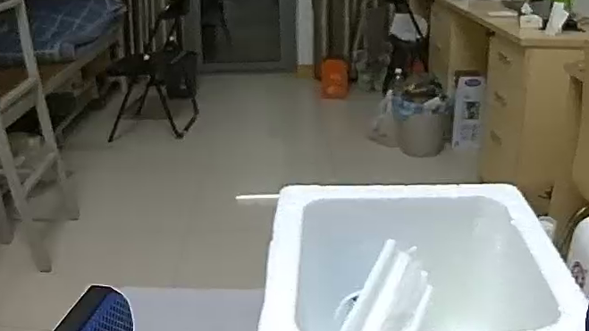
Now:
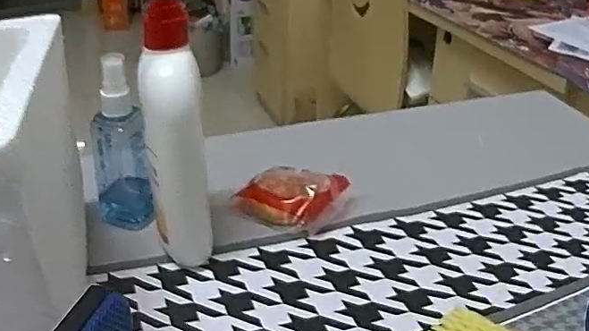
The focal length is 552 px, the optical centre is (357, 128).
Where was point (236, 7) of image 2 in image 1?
[462, 92]
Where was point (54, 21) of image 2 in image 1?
[518, 194]
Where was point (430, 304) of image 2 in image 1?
out of view
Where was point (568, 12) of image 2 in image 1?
out of view
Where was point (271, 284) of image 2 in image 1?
out of view
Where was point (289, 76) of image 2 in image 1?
[520, 169]
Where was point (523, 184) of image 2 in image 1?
out of view
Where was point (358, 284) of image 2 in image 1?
out of view
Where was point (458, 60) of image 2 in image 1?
out of view
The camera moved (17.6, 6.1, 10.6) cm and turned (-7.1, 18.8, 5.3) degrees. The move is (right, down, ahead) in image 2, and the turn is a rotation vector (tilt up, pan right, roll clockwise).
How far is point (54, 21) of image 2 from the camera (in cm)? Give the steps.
Same point in image 1: (518, 194)
Lens distortion: too large to triangulate
Depth by eye ≈ 30.2 cm
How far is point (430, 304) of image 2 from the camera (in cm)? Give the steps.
Same point in image 1: out of view, so can't triangulate
Depth by eye ≈ 34.1 cm
